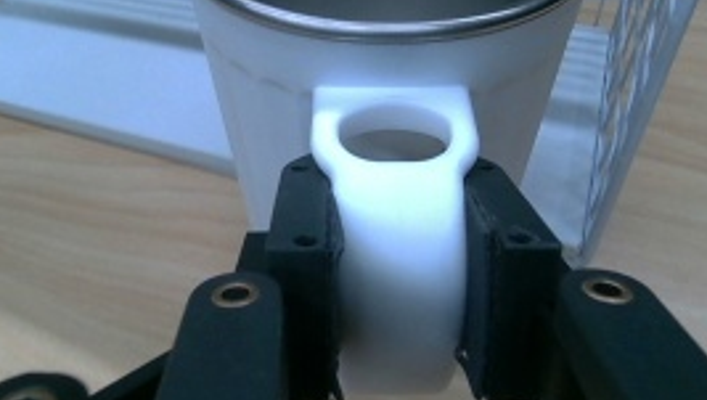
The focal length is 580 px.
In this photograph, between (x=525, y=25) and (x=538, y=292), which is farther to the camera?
(x=525, y=25)

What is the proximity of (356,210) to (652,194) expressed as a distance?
0.22 m

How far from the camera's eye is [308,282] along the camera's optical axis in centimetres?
7.1

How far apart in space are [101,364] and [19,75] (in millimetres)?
194

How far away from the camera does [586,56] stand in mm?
303

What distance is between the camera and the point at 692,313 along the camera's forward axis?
22.2cm

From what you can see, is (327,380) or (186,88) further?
(186,88)

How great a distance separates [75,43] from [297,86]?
0.30 m

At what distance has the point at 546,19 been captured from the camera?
0.10 m

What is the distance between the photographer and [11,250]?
0.846ft

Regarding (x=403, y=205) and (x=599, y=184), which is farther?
(x=599, y=184)

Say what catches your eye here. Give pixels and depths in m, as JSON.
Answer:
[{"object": "white mug", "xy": [382, 38], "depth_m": 0.090}]

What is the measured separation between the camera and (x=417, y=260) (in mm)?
81

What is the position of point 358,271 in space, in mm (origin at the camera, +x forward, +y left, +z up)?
(81, -1, -10)

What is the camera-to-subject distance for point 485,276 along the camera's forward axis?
0.07m

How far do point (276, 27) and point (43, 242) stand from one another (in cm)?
21.7

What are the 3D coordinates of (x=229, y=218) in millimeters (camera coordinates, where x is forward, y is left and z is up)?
(263, 57, -8)

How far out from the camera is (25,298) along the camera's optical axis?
242 millimetres
